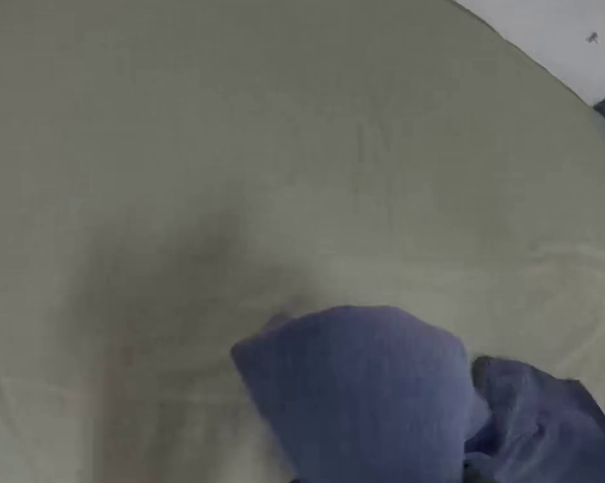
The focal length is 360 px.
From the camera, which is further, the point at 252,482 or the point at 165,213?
the point at 165,213

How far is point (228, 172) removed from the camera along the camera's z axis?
11.54 inches

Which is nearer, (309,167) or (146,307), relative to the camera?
(146,307)

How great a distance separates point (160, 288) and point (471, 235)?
0.29 metres

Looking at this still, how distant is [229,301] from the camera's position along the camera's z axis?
0.24 meters

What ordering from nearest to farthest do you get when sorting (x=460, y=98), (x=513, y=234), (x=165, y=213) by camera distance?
(x=165, y=213) < (x=513, y=234) < (x=460, y=98)

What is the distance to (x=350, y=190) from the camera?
1.053ft

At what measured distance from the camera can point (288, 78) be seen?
372mm

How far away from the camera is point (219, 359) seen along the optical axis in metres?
0.22

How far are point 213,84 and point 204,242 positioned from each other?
0.561ft

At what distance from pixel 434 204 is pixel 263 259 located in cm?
18.6

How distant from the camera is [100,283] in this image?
223 millimetres

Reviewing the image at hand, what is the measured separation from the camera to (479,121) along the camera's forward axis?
475 mm

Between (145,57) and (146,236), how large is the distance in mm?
207

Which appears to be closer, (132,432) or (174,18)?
(132,432)

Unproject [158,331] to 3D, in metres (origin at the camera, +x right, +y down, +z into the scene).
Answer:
(-0.093, 0.053, 0.219)

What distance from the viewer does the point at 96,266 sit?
228 mm

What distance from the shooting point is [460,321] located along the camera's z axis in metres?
0.29

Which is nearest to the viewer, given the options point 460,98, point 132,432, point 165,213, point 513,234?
point 132,432

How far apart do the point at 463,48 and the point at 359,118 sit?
0.44 m

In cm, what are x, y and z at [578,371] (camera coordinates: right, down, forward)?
(30.5, 14.2, 30.4)

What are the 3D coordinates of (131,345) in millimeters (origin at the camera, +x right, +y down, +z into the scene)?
(-110, 59, 209)

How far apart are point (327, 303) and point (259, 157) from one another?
0.448 feet
